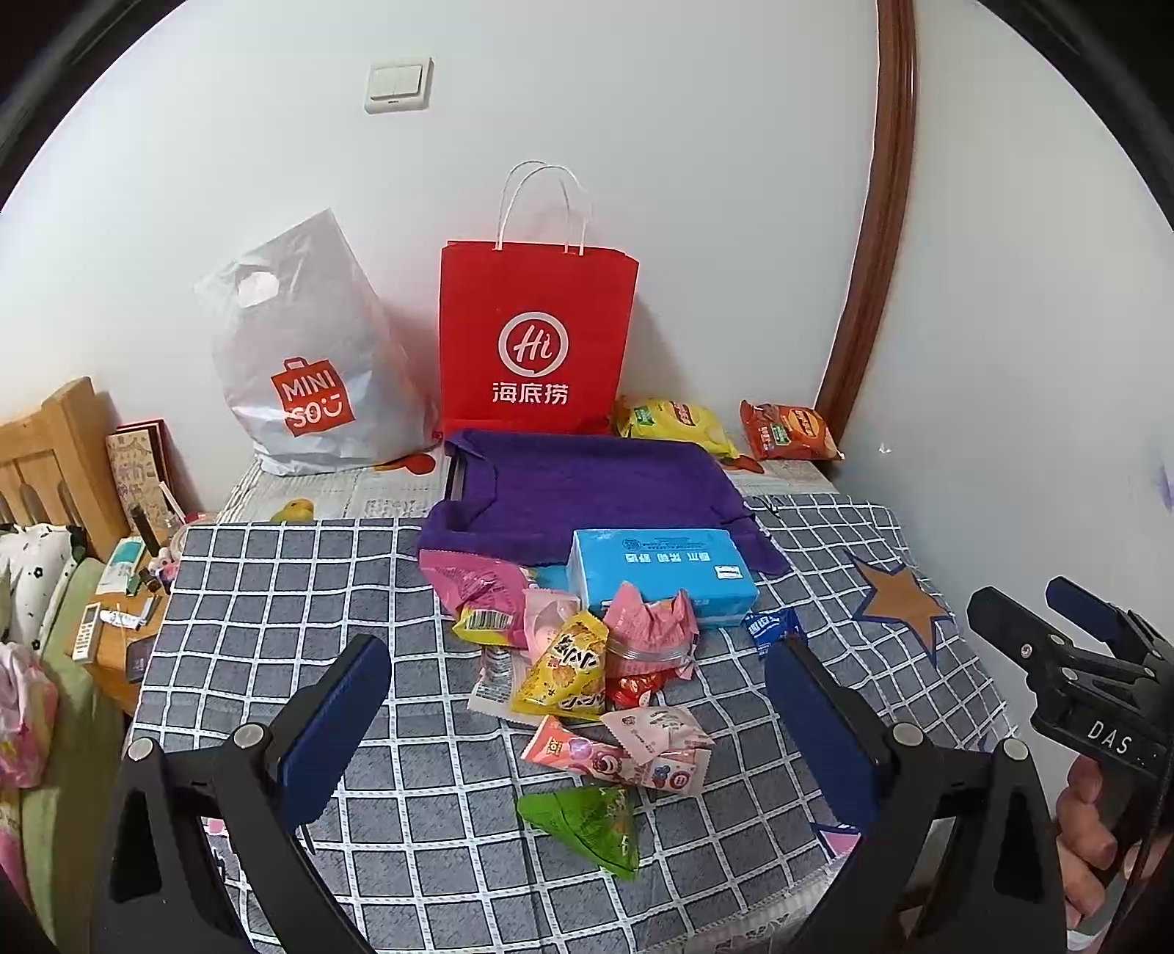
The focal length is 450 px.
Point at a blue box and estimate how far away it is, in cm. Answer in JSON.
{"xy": [661, 573], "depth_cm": 37.3}
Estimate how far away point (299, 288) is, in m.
0.347
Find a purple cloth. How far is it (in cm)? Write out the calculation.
Pixel: (588, 485)
Edge pixels: (446, 495), (750, 510)
Span in pixels = √((750 - 446)² + (510 - 495)²) = 304 px
True span ≈ 34.6 cm
Distance from the camera = focal length · true span / span in pixels = 450 · 34.6 / 304 = 51.2 cm
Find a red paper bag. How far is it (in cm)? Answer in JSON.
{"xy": [536, 338], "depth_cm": 51.3}
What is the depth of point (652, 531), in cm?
41.3
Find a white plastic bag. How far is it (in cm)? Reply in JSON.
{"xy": [309, 368], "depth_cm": 42.3}
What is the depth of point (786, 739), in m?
0.308
